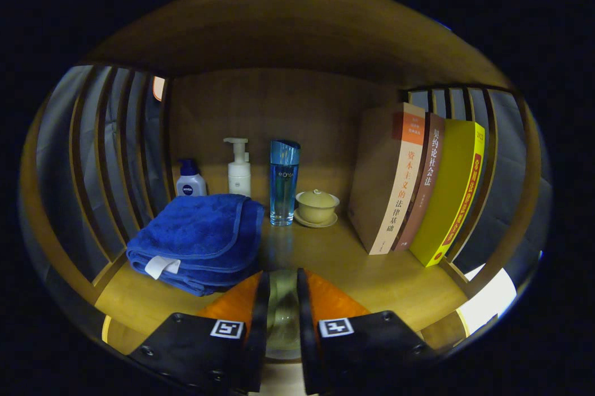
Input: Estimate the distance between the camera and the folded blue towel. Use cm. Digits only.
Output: 20.2
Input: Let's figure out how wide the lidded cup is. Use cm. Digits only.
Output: 7.1
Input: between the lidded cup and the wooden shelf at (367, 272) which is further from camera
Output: lidded cup
